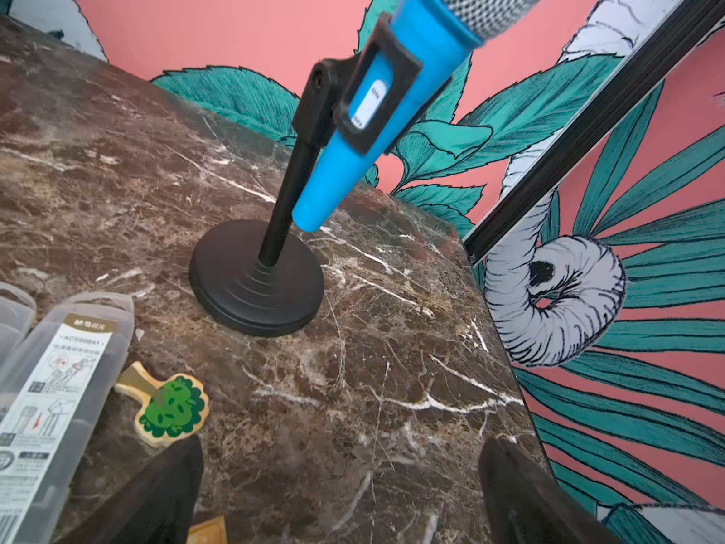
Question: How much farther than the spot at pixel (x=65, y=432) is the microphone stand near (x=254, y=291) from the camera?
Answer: 9.6 centimeters

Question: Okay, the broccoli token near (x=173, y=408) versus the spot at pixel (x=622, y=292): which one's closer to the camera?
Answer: The broccoli token near (x=173, y=408)

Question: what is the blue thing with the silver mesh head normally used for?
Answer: it's normally used for picking up someone's voice or other sound so it can be amplified or recorded.

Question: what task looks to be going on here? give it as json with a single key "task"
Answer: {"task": "handling small items on a tabletop"}

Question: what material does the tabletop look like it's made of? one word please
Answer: marble

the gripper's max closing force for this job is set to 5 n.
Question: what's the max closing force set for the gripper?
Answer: the max closing force is set to 5 n.

